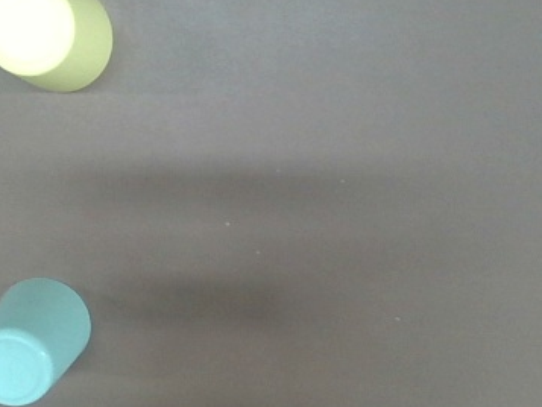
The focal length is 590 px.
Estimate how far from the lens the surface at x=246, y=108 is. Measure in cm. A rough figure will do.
Close to 43 centimetres.

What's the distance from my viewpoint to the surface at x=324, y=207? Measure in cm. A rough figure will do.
Roughly 45 centimetres.

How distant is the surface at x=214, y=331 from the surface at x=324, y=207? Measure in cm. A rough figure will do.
Roughly 13 centimetres.

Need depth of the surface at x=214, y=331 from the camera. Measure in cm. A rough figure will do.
About 46 centimetres.

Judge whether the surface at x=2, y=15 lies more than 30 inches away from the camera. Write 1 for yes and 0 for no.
0

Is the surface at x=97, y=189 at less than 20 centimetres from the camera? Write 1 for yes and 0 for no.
0

